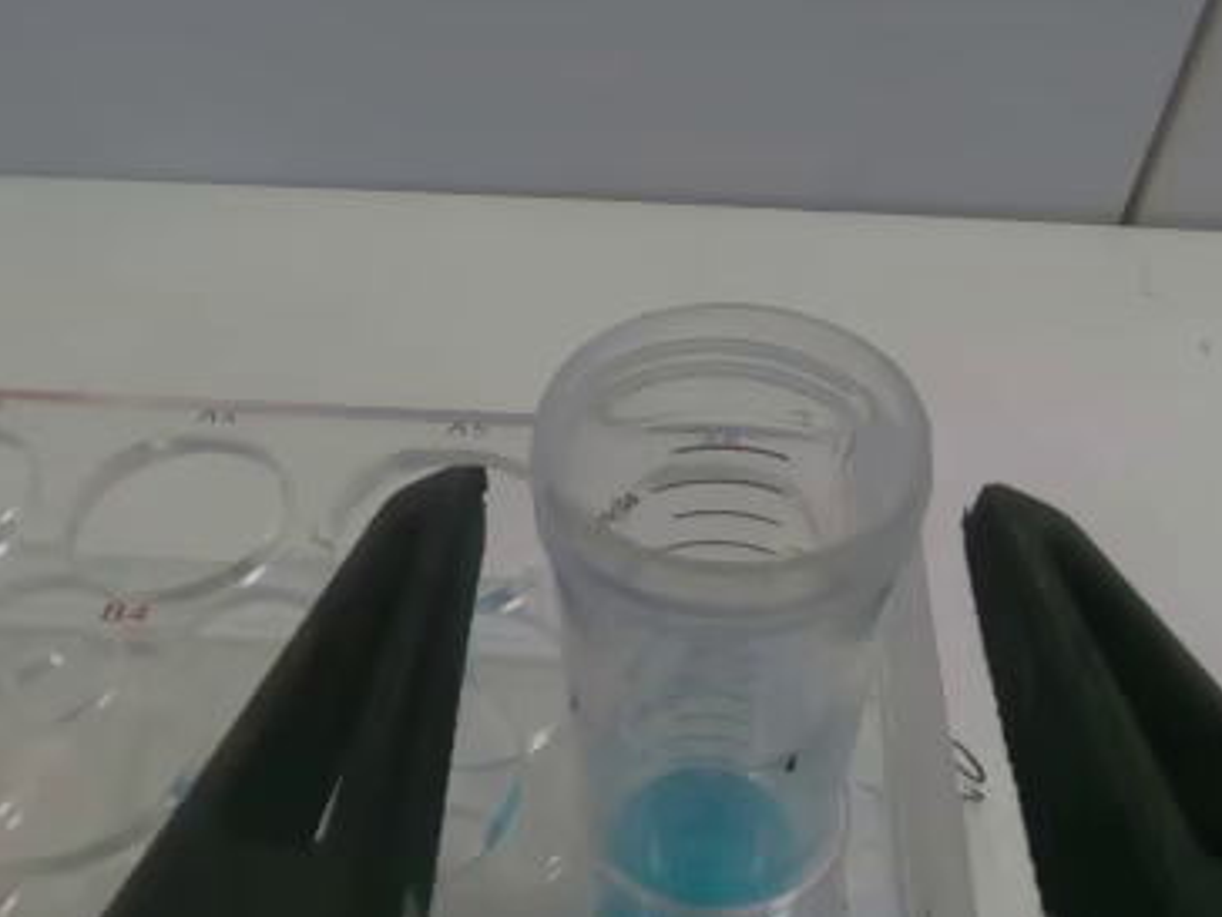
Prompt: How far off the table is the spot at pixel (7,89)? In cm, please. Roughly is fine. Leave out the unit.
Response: 3

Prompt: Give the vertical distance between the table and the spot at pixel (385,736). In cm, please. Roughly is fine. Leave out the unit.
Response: 10

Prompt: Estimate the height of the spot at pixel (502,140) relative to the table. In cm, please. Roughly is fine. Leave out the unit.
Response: 2

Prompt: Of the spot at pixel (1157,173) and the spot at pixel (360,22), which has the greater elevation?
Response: spot at pixel (360,22)

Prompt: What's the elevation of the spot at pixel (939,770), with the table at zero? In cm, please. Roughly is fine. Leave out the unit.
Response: 0

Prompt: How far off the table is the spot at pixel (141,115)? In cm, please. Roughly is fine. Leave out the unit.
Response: 2

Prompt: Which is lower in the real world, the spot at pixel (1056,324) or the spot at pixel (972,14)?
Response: spot at pixel (1056,324)

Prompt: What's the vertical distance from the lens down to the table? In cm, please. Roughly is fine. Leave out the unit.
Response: 18

